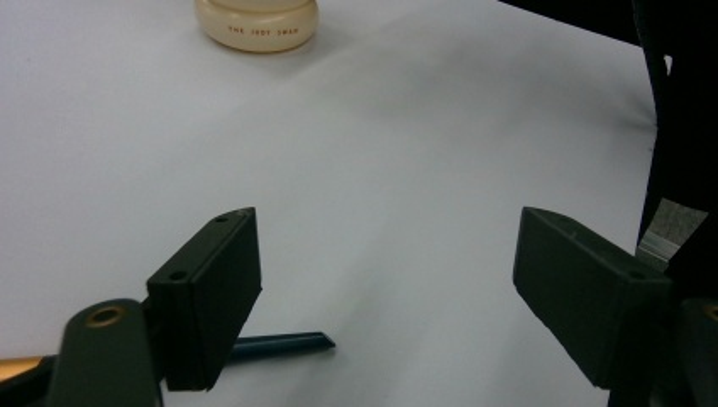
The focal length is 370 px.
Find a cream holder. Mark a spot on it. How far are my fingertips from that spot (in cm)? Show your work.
Where the fingertips would meet: at (390, 228), depth ≈ 11.4 cm
Cream holder: at (256, 24), depth ≈ 27.6 cm
Ahead = object depth − fingertip depth = 27.6 − 11.4 = 16.2 cm
Right of the fingertips ≈ -8.7 cm
Down from the fingertips ≈ -14.2 cm
Distance = √(ahead² + right² + down²) = √(16.2² + (-8.7)² + (-14.2)²) = 23.2 cm
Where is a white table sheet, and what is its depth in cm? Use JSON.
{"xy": [381, 170], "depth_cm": 23.2}
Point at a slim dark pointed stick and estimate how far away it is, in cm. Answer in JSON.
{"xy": [283, 345], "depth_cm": 14.7}
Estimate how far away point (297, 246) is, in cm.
18.6
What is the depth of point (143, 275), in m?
0.164
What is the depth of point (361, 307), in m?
0.169
